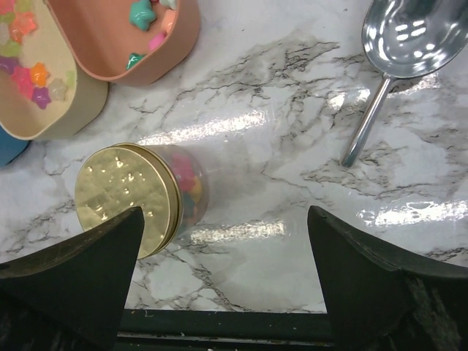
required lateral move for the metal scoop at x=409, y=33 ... Right.
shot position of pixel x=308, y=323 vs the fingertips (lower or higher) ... Lower.
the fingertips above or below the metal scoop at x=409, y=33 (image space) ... Below.
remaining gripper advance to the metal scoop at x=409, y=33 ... 9.7 cm.
